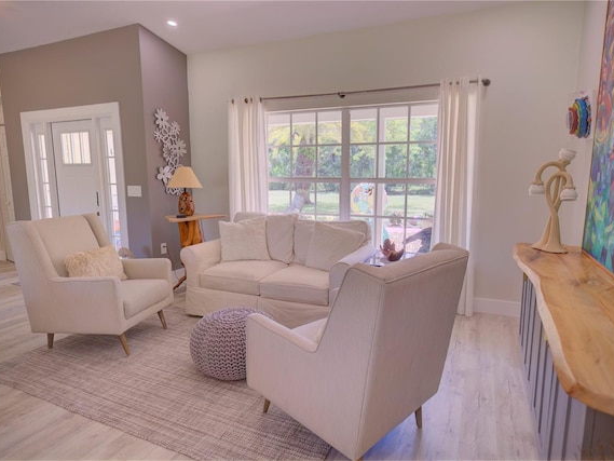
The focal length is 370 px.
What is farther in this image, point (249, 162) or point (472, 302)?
point (249, 162)

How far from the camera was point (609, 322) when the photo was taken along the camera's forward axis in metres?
1.14

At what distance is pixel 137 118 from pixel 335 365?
3597mm

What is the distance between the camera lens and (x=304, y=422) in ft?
5.19

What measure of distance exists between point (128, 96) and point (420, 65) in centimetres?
301

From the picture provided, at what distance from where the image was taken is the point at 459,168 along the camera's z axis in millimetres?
3193

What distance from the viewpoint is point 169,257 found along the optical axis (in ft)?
14.3

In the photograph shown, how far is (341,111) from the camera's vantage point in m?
3.75

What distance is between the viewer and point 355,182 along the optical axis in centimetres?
380

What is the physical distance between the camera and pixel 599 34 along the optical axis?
232cm

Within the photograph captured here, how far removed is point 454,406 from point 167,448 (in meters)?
1.51

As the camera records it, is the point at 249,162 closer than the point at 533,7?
No

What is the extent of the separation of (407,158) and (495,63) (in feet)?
3.50

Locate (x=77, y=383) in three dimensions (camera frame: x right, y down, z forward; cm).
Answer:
(-140, 94, 228)

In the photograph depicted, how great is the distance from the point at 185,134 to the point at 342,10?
230 cm

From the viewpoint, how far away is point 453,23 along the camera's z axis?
3192 mm

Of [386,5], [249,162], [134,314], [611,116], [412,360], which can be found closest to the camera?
[412,360]

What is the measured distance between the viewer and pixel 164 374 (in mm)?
2374

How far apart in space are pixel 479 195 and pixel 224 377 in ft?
8.45

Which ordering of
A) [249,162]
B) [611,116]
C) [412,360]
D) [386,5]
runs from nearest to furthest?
1. [412,360]
2. [611,116]
3. [386,5]
4. [249,162]

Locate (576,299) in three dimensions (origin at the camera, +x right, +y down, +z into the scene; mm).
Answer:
(999, 255, 1328)

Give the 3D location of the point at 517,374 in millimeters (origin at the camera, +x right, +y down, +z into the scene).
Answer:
(1354, 922, 2318)
